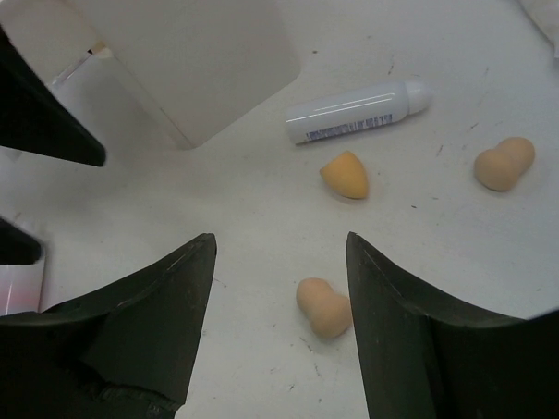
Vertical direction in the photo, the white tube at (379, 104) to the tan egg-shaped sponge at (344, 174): down.
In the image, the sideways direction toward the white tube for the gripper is right.
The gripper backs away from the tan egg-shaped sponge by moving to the left.
